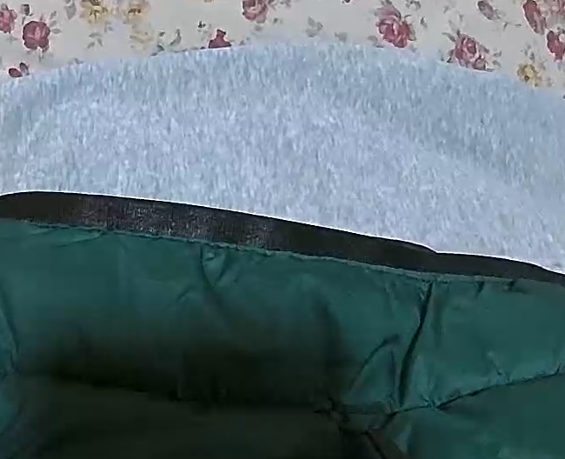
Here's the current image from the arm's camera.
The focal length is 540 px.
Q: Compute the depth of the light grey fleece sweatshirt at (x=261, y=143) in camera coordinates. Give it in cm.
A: 29.9cm from the camera.
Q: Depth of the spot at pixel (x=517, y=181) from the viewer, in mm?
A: It's roughly 338mm from the lens.
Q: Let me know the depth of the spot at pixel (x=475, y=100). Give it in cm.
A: 34.1cm.
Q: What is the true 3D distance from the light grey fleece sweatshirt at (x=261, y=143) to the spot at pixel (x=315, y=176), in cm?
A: About 3.5cm apart.
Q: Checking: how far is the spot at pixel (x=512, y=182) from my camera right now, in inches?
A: About 13.2in from the camera.
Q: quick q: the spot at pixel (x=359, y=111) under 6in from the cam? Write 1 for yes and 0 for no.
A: 0
